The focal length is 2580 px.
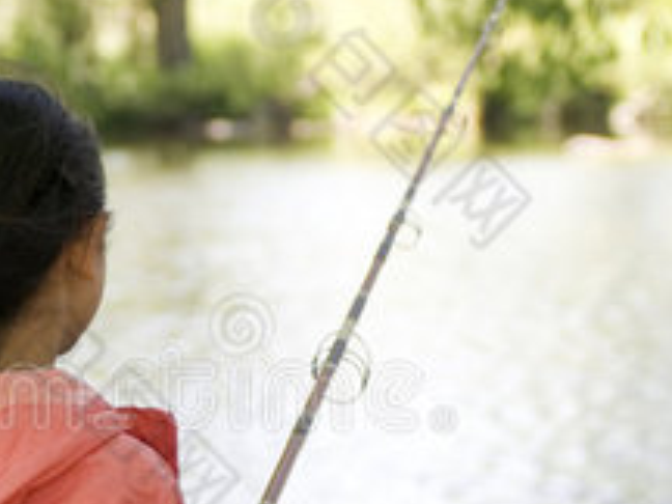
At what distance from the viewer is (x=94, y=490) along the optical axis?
6.95 feet

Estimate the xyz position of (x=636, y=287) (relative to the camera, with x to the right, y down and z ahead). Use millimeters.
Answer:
(1989, 243, 17430)

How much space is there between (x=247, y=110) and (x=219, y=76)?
1.14 meters

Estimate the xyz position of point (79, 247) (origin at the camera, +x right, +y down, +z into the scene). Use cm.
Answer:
(-23, 0, 227)

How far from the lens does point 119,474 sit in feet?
6.99

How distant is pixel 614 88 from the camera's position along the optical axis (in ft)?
122

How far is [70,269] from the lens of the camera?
2.27m

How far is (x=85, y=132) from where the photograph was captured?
2.29m

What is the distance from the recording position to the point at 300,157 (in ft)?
105

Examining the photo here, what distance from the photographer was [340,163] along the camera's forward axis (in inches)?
1194

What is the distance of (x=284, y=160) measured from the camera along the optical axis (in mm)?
31330

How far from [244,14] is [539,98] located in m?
26.7

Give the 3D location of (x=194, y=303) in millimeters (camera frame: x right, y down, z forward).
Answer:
(-896, 324, 16349)

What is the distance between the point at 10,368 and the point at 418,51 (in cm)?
2437

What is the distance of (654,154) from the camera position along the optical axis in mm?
32730
